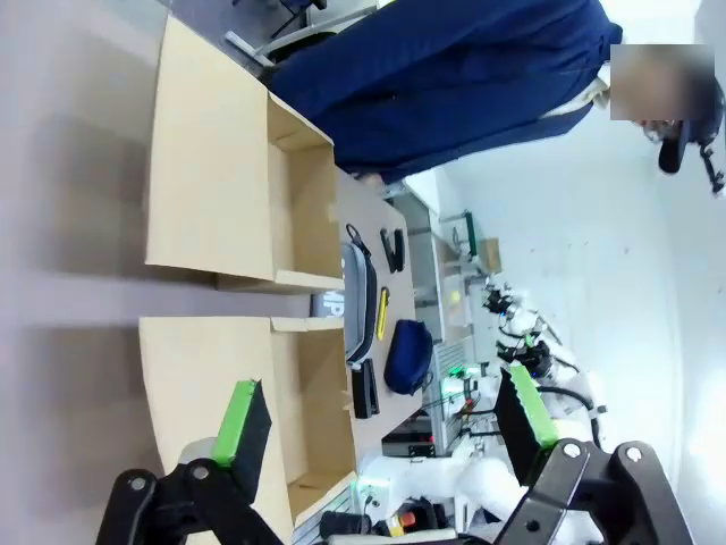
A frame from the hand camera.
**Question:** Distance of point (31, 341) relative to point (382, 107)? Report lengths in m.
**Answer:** about 0.730 m

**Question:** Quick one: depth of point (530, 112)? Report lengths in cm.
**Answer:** about 75.0 cm

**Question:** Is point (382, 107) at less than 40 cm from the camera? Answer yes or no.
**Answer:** no

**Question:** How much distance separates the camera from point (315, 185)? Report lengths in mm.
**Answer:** about 642 mm

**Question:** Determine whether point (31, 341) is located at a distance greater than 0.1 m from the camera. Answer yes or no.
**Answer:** yes

